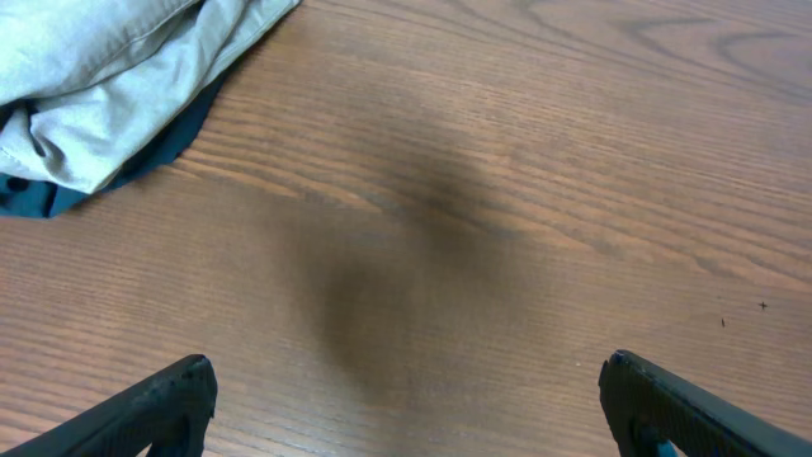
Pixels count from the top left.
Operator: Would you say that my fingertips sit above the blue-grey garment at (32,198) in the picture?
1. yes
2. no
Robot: 2
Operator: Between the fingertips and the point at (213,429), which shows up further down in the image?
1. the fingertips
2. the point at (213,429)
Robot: 2
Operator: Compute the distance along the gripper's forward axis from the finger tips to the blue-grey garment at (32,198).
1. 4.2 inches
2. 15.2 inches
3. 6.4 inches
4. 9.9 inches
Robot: 3
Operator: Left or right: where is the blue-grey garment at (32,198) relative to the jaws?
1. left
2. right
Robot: 1
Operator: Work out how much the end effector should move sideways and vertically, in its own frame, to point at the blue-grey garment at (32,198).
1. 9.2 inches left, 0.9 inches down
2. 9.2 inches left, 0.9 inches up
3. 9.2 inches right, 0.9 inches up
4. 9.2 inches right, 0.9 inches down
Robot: 1
